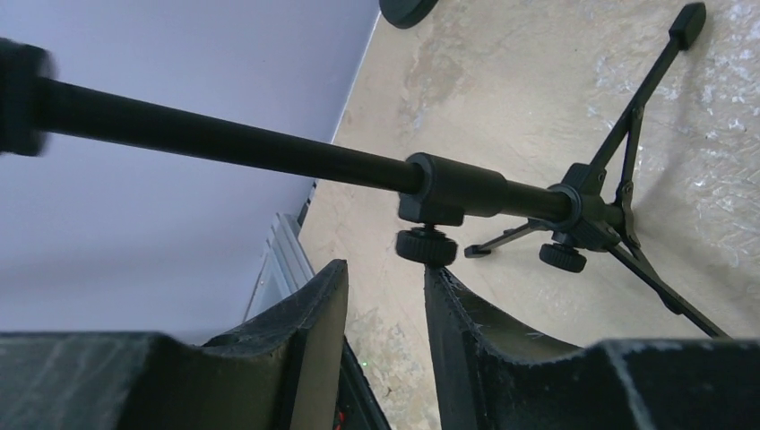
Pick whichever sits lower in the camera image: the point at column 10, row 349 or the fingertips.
The point at column 10, row 349

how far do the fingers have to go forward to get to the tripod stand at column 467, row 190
0.7 in

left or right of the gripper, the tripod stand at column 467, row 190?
Right

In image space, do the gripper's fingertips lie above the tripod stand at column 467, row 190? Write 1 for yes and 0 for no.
0

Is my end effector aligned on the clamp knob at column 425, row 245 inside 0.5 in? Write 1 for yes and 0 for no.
0

